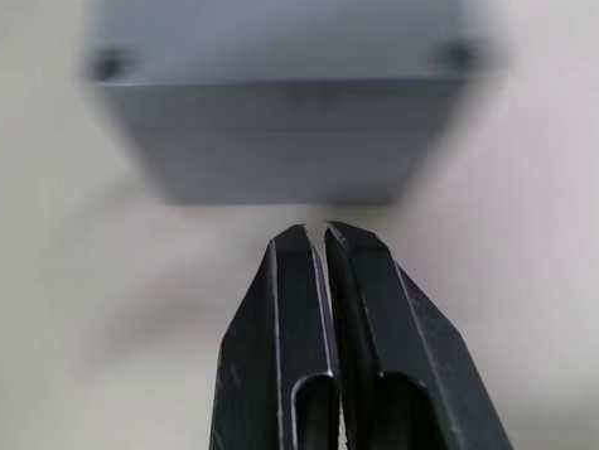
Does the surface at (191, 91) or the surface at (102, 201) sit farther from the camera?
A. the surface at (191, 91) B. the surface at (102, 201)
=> B
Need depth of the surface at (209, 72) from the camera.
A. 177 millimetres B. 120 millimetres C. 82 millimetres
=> C
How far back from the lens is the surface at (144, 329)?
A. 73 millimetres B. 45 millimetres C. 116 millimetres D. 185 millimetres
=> C
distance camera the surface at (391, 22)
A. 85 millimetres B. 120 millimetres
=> A
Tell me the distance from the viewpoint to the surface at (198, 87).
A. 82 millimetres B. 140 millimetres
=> A
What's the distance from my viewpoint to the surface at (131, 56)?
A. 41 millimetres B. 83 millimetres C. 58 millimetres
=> B
